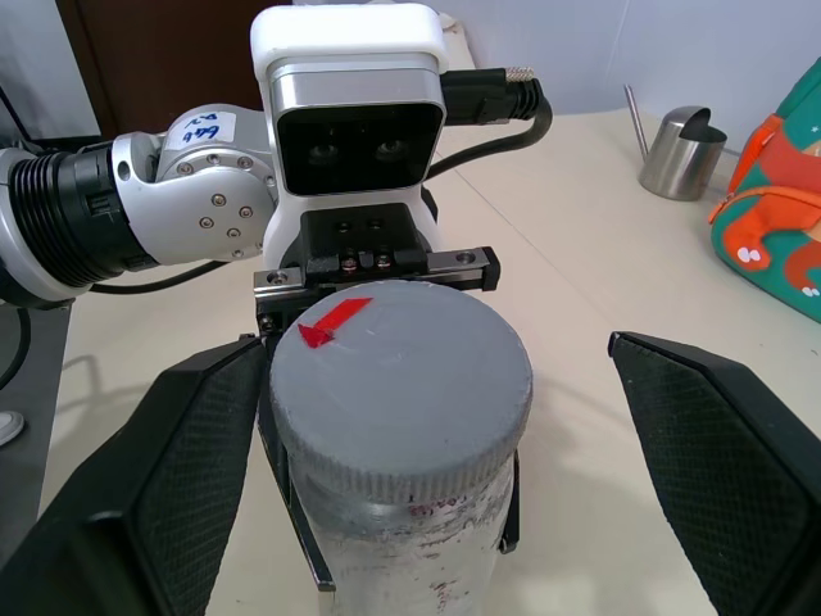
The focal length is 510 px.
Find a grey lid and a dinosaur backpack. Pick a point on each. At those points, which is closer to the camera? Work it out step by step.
Grey lid: pixel (406, 410), depth: about 8.2 cm
Dinosaur backpack: pixel (767, 221), depth: about 44.6 cm
Depths: 8.2 < 44.6
Closer to the camera: grey lid
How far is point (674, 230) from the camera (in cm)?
54.5
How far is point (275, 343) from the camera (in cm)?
14.1
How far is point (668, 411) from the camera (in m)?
0.083
